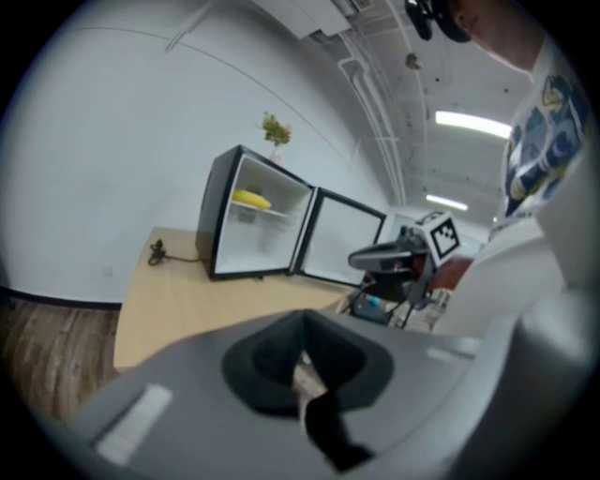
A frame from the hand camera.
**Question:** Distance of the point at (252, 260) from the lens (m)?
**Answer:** 0.672 meters

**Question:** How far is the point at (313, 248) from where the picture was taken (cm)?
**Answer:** 69.4 centimeters

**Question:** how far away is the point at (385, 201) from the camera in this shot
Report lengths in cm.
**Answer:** 432.9 centimeters

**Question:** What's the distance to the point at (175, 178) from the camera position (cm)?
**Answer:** 73.1 centimeters

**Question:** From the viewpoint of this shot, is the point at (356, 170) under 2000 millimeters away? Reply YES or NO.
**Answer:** NO

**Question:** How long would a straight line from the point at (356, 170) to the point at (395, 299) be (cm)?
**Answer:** 223.9 centimeters

